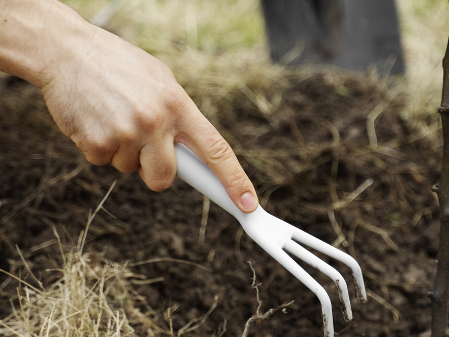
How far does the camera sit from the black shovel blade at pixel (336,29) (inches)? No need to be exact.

64 inches

